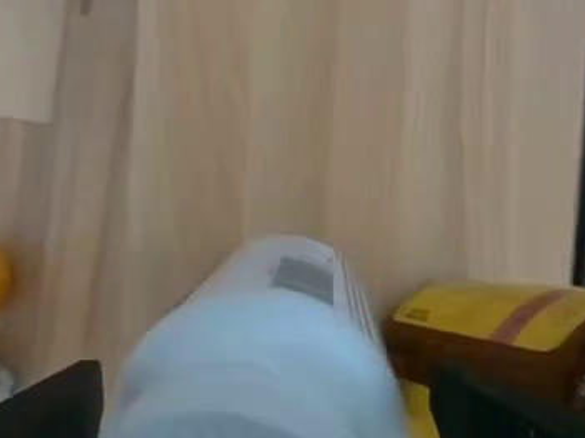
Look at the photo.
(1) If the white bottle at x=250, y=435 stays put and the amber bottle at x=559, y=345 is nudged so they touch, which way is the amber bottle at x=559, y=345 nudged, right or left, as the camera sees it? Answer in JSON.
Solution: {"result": "left"}
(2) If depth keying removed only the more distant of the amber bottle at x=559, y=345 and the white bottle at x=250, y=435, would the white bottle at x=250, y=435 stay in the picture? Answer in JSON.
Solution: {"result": "yes"}
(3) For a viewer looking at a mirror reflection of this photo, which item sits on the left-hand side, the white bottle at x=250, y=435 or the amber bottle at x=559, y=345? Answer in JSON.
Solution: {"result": "the amber bottle"}
